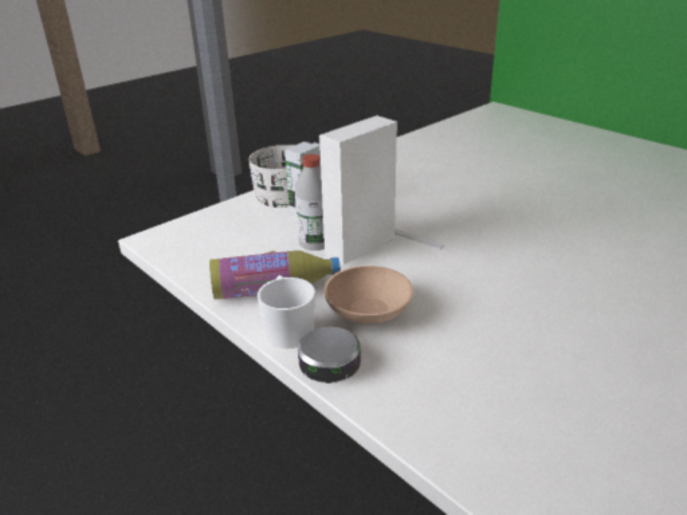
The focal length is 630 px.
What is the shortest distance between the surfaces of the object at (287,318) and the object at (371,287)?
2.4 centimetres
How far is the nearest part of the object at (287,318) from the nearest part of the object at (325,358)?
1.2 centimetres
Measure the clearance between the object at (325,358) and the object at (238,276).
12.5 centimetres
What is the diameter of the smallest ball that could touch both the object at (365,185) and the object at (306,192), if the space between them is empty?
1.7 centimetres
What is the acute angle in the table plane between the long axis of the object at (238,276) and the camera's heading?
81 degrees
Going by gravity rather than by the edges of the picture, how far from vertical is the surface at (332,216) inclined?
0 degrees
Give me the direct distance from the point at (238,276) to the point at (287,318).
14.8 centimetres
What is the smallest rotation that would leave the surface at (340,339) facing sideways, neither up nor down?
90 degrees
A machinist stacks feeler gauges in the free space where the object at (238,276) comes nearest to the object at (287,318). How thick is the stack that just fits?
1.4 centimetres
